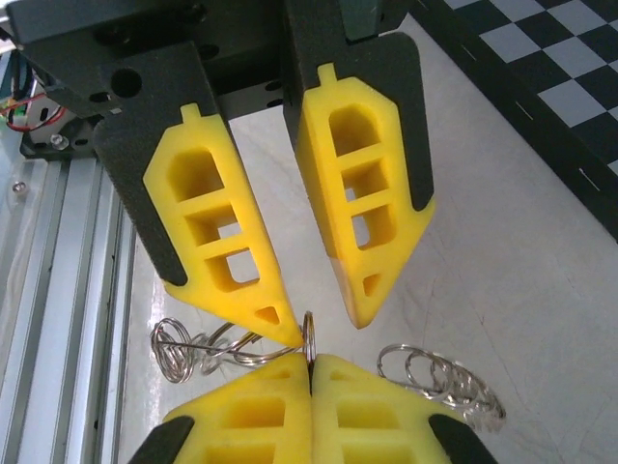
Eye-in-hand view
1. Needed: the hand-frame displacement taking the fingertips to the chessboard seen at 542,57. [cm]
Should be 20.8 cm to the right, 6.5 cm up and 30.1 cm forward.
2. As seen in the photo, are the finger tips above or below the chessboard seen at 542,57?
In the photo, the finger tips are below the chessboard seen at 542,57.
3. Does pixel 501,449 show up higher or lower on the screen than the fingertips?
Pixel 501,449 is lower in the 2D image.
